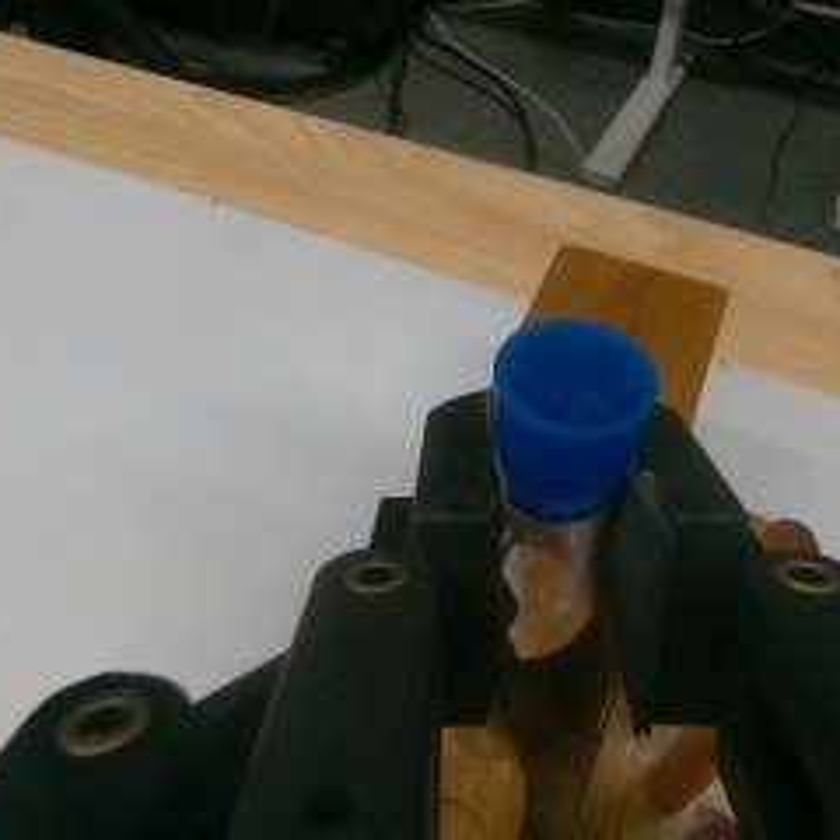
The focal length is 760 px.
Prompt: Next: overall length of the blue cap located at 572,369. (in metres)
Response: It's 0.022 metres long.

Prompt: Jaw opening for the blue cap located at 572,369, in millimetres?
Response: Maybe 16 millimetres.

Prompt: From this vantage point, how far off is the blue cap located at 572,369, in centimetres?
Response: Approximately 8.3 centimetres.

